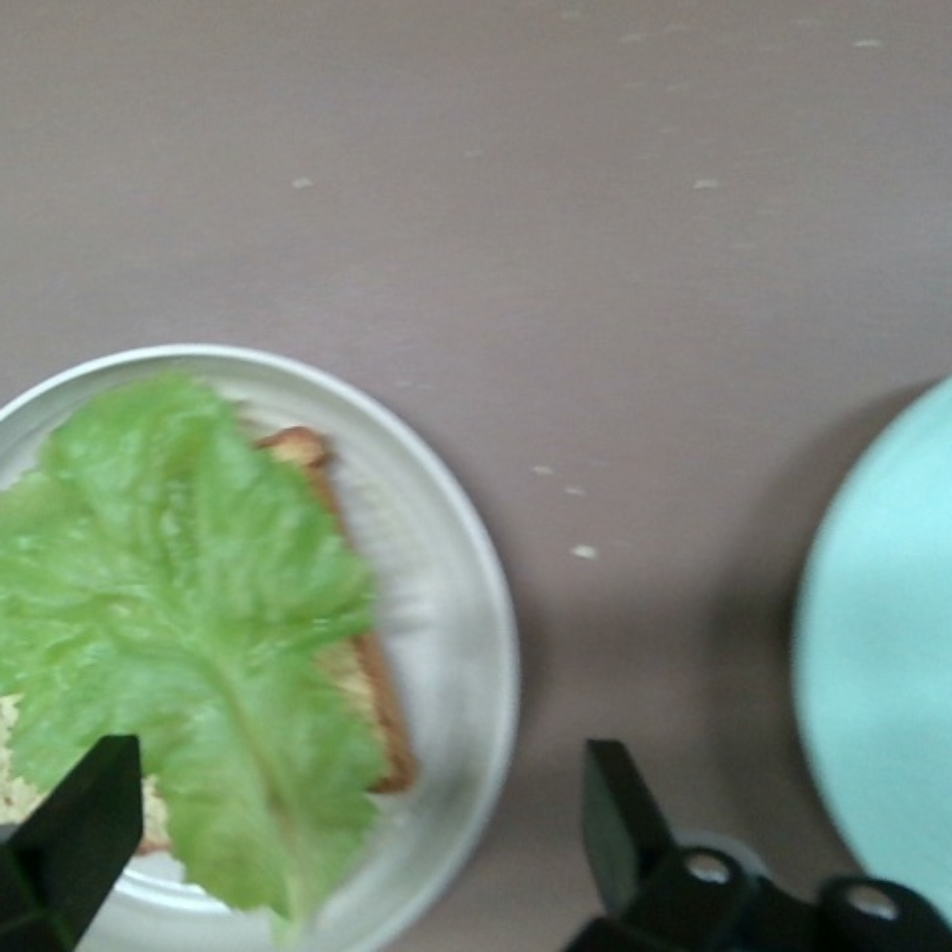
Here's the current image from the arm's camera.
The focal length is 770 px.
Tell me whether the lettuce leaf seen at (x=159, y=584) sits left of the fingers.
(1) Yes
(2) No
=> 1
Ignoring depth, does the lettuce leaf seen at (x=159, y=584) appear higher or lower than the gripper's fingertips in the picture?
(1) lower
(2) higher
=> 2
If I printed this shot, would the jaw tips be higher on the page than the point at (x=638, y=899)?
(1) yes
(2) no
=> 1
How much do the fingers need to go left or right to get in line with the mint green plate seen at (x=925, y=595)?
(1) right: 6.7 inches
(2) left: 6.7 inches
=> 1
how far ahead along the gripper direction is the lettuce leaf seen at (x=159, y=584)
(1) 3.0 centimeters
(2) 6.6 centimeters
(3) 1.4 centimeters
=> 2
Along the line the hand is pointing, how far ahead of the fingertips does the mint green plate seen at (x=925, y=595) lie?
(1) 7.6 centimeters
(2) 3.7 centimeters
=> 1
